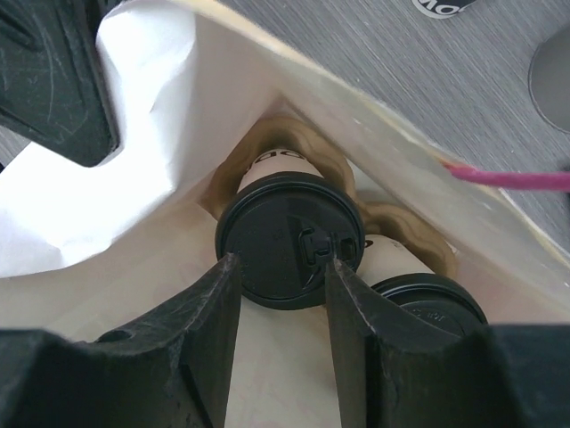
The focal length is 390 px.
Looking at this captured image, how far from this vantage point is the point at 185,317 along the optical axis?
8.6cm

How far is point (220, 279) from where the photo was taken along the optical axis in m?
0.115

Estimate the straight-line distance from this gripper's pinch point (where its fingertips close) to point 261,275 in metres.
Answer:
0.046

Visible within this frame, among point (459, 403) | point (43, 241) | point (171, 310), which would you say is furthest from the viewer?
point (43, 241)

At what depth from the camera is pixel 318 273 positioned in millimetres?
195

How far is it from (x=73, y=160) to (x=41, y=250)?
38 mm

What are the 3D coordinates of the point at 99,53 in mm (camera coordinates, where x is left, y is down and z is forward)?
(47, -41, 99)

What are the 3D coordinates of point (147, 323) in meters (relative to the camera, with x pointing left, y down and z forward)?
(0.030, 0.024, 0.083)

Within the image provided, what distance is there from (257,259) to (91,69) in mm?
116

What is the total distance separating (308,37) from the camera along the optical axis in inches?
14.15

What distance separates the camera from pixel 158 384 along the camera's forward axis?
0.181 ft

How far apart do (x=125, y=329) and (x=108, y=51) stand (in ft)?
0.226

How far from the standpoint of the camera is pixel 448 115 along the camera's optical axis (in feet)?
1.195

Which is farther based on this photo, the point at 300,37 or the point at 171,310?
the point at 300,37

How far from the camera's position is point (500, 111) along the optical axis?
14.39 inches

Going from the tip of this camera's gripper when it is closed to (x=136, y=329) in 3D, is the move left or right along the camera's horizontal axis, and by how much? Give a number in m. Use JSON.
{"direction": "left", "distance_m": 0.029}

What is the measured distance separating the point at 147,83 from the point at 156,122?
0.011 meters

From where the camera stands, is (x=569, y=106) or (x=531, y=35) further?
(x=531, y=35)

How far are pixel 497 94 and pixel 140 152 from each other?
14.28 inches

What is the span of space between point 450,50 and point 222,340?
36.6 centimetres

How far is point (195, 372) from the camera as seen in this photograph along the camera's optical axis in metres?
0.075

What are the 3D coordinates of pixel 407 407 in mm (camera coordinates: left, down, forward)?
(-18, 29, 56)

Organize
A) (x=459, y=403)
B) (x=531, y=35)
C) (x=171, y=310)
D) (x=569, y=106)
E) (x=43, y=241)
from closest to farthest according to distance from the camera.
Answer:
(x=459, y=403), (x=171, y=310), (x=43, y=241), (x=569, y=106), (x=531, y=35)

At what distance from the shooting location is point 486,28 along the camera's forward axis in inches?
14.34

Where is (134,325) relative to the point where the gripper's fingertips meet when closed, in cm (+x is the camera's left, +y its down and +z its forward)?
(3.1, 0.4, -6.7)

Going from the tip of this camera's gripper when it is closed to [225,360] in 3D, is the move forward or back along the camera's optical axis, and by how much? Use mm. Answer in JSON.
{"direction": "back", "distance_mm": 38}

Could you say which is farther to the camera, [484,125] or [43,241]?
[484,125]
